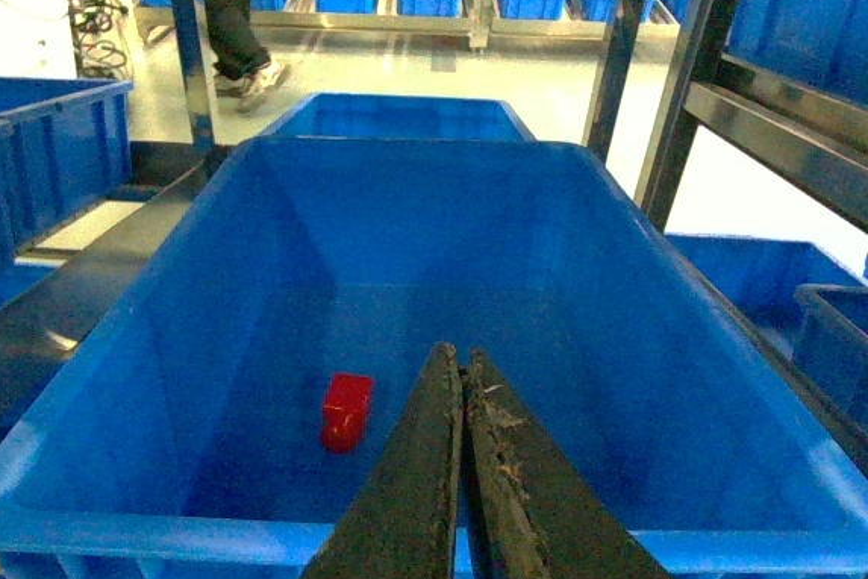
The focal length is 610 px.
Depth reading at the red block? I need it in centimeters.
Answer:
42.6 cm
Quick one: is the red block under 2 cm wide?
Answer:
No
The red block — how long is it? I need it in centimeters.
Answer:
5.7 cm
